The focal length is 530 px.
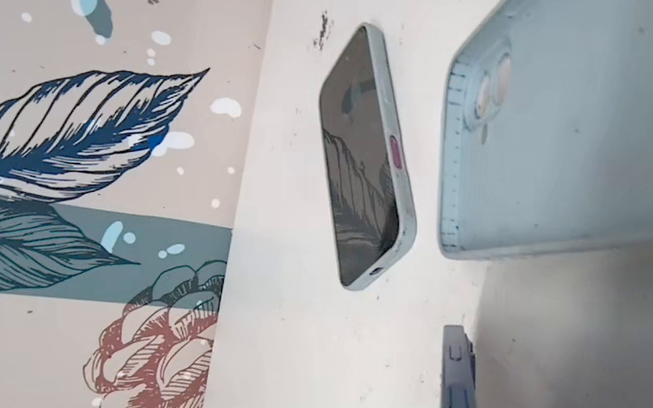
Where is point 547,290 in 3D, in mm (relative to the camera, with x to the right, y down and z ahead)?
(87, 31, 193)

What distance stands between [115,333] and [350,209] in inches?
13.94

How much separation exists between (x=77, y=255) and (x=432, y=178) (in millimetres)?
405

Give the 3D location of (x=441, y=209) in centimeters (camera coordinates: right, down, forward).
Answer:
(4.6, 0.2, 20.8)

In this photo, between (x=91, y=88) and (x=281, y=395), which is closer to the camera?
(x=281, y=395)

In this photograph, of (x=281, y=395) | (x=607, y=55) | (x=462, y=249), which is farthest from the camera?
(x=281, y=395)

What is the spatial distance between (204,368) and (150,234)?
0.148 m

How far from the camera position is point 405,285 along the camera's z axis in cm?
28.6

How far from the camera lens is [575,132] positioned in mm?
138

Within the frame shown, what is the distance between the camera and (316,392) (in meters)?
0.363

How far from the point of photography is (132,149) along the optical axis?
57.0cm

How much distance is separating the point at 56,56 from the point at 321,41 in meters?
0.240

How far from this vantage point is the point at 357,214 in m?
0.328

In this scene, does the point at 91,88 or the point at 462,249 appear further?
the point at 91,88

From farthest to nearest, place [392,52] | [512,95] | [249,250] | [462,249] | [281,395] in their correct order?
1. [249,250]
2. [281,395]
3. [392,52]
4. [462,249]
5. [512,95]

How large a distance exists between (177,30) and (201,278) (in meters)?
0.226

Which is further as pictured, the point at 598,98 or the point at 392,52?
the point at 392,52

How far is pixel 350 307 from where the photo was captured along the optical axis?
1.114 ft

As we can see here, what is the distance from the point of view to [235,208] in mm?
604

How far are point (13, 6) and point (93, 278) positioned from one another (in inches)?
8.70

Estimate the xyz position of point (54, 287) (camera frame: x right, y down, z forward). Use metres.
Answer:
(-0.243, 0.079, 0.563)

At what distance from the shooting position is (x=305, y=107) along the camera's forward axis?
45.7cm

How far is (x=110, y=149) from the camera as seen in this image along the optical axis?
1.851ft
